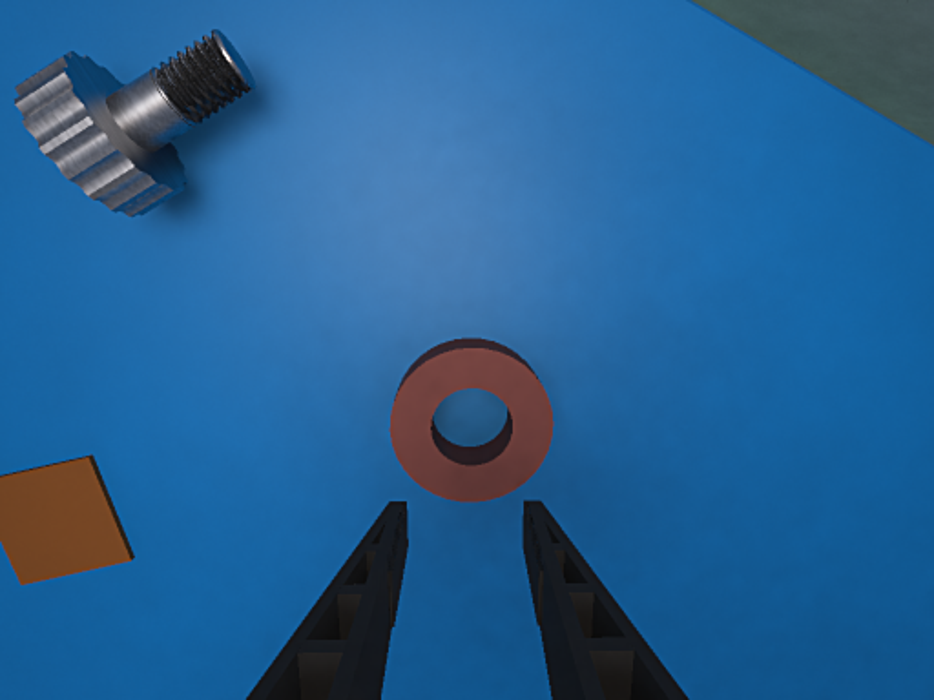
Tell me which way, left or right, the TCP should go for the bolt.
left
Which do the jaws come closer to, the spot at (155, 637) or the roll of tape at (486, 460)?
the roll of tape
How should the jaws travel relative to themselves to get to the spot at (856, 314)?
16.3 cm right; 4.9 cm up; 7.9 cm forward
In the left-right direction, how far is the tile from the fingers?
17.3 cm left
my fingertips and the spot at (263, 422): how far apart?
11.1 cm
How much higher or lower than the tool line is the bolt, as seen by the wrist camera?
11.7 cm up
